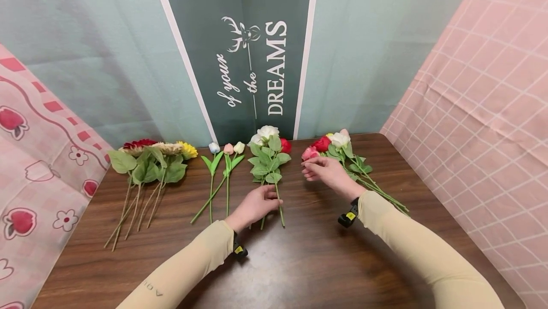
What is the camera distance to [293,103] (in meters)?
0.63

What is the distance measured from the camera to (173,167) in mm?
612

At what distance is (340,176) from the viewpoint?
0.45m

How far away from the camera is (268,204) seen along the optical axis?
0.46 metres

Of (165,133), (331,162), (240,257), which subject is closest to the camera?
(240,257)

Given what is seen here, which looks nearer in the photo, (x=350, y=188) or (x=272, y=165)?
(x=350, y=188)

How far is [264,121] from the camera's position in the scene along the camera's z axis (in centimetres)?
67.8

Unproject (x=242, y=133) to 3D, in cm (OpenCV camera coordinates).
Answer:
(-9.5, -8.3, 68.9)

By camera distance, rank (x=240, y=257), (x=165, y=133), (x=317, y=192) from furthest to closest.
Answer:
(x=165, y=133), (x=317, y=192), (x=240, y=257)

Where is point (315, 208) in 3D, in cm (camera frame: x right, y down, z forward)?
(12.8, 16.5, 55.2)

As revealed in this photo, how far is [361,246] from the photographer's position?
1.588 feet

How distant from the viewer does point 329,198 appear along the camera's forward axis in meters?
0.57

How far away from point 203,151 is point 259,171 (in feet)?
0.81

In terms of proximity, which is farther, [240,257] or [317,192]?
[317,192]

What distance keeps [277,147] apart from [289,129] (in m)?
0.13

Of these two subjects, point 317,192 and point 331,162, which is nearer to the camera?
point 331,162

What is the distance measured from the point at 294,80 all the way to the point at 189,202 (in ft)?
1.61

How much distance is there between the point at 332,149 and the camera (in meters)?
0.66

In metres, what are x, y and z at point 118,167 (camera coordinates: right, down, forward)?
(-0.466, 0.045, 0.609)

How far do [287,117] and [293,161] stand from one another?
172mm

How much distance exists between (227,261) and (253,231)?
9.6 centimetres

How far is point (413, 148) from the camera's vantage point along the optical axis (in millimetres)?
649

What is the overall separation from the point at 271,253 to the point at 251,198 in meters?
0.16
